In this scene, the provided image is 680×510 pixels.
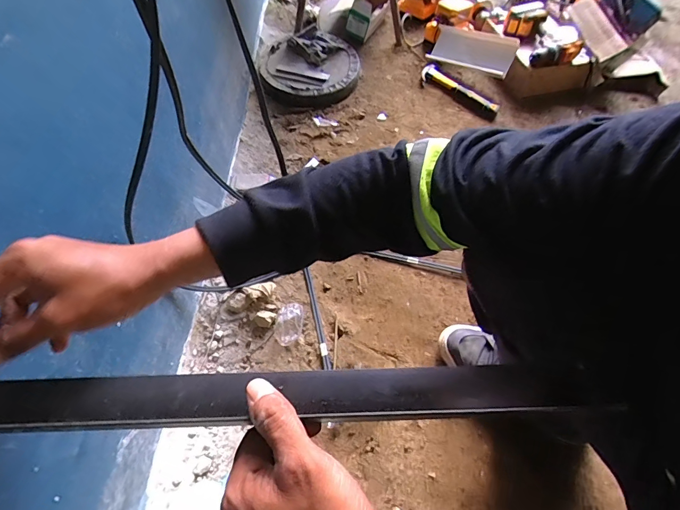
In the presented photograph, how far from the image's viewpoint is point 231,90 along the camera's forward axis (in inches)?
36.40

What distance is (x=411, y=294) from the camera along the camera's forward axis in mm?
775

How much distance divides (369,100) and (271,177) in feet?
1.244

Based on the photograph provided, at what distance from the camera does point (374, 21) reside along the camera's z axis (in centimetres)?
109.4

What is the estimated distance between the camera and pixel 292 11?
4.252ft

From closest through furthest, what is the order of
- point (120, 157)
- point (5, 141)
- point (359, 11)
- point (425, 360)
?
point (5, 141) < point (120, 157) < point (425, 360) < point (359, 11)

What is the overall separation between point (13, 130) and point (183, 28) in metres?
0.449

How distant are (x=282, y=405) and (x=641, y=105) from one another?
145.2 centimetres

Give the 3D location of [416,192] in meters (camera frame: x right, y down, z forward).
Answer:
(0.068, -0.055, 0.330)

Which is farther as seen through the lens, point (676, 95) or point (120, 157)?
point (676, 95)

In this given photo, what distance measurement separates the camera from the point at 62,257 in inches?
10.27

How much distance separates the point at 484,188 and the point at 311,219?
143 millimetres

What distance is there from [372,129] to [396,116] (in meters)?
0.086

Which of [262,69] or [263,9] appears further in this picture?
[263,9]

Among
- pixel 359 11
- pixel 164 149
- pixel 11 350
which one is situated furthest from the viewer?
pixel 359 11

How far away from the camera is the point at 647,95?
112.0cm

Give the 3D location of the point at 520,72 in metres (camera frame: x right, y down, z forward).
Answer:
(0.489, -0.494, 1.012)

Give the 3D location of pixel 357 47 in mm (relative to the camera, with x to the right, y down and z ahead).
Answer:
(56, -648, 1166)

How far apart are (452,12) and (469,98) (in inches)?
10.44

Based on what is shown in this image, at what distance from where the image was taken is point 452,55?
3.590 ft

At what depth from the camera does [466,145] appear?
0.321m

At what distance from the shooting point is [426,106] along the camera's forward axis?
3.502 feet

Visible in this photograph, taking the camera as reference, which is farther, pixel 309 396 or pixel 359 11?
pixel 359 11
